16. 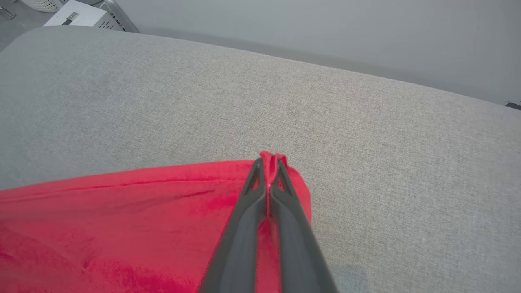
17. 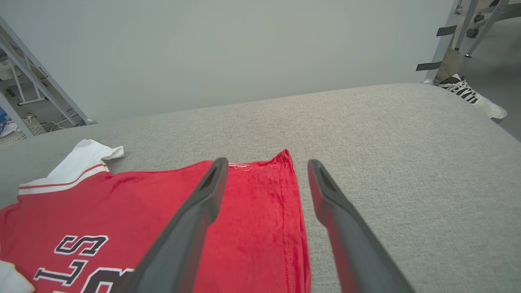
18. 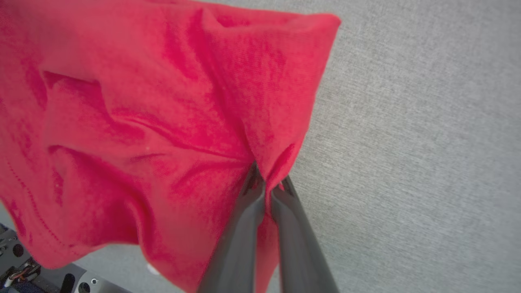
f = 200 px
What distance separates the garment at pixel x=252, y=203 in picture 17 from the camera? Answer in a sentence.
The range from the camera to the garment at pixel x=252, y=203 in picture 17 is 226 mm.
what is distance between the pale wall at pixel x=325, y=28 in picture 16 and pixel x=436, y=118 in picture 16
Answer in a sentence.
The Euclidean distance from the pale wall at pixel x=325, y=28 in picture 16 to pixel x=436, y=118 in picture 16 measures 289 mm.
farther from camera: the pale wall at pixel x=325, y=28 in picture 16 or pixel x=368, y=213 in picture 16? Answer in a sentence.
Depth comparison of the pale wall at pixel x=325, y=28 in picture 16 and pixel x=368, y=213 in picture 16: the farther is the pale wall at pixel x=325, y=28 in picture 16.
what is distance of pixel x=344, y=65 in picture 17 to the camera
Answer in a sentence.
The distance from the camera to pixel x=344, y=65 in picture 17 is 554 mm.
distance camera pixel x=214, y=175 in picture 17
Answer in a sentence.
Pixel x=214, y=175 in picture 17 lies at roughly 91 mm from the camera.
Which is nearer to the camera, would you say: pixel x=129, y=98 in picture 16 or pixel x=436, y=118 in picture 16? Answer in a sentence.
The nearer to the camera, of pixel x=129, y=98 in picture 16 and pixel x=436, y=118 in picture 16, is pixel x=436, y=118 in picture 16.
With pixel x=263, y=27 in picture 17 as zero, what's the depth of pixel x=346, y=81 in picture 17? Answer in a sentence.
The front-to-back separation from pixel x=263, y=27 in picture 17 back to pixel x=346, y=81 in picture 17 is 88 mm.
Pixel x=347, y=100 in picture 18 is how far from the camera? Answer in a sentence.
Pixel x=347, y=100 in picture 18 is at a depth of 132 mm.
